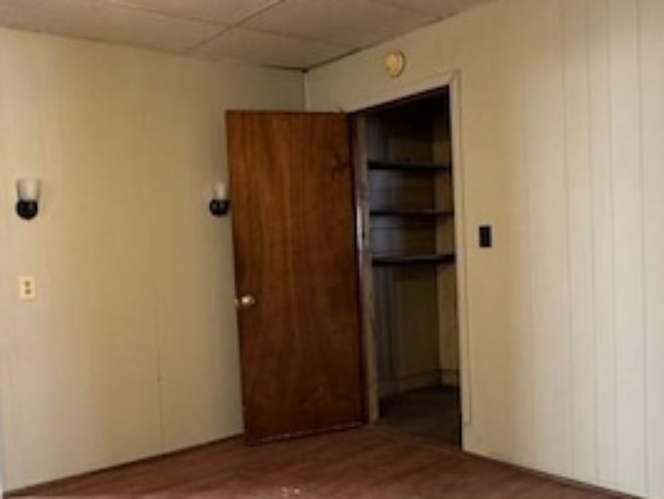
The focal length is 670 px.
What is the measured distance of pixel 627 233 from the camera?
10.2 feet

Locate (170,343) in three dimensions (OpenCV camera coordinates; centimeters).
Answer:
(-99, 57, 390)

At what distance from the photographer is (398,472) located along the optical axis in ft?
11.3

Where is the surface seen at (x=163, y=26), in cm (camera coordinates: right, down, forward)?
(-91, -117, 349)

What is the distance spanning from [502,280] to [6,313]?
101 inches

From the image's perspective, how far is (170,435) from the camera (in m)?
3.85

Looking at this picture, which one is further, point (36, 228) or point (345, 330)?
point (345, 330)

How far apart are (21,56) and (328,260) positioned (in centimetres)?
212

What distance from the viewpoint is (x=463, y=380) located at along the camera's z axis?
375 centimetres

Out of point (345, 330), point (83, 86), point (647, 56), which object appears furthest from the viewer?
point (345, 330)

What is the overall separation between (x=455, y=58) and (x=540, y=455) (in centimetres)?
210

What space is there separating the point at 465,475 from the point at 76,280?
229cm

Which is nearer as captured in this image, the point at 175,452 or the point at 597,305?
the point at 597,305

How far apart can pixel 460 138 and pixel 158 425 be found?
2.36 meters

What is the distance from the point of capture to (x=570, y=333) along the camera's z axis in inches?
130

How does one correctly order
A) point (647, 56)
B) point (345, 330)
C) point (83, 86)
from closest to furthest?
1. point (647, 56)
2. point (83, 86)
3. point (345, 330)

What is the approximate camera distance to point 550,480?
3337 millimetres

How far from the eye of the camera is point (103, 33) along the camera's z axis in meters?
3.53

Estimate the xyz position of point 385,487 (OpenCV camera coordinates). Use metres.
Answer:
(0.24, 1.17, 3.23)

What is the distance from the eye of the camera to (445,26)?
3771 mm

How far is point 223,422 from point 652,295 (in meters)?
2.48

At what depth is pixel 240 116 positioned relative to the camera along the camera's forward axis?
13.1 feet
